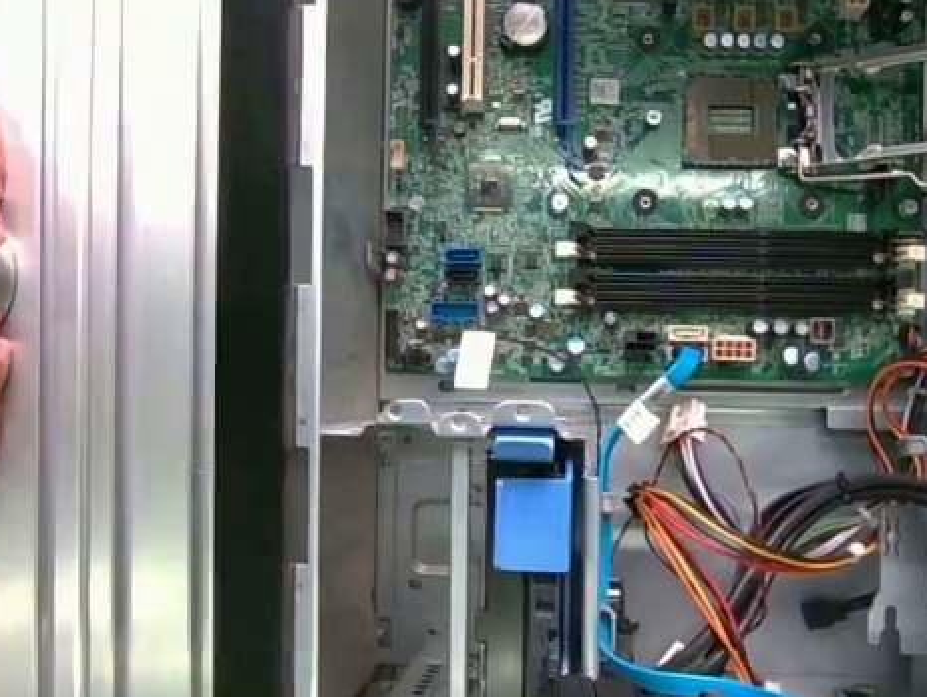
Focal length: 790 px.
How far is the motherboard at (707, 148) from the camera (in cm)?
34.7
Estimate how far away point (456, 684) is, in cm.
22.7
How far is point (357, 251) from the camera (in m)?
0.332
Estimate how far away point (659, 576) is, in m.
0.375
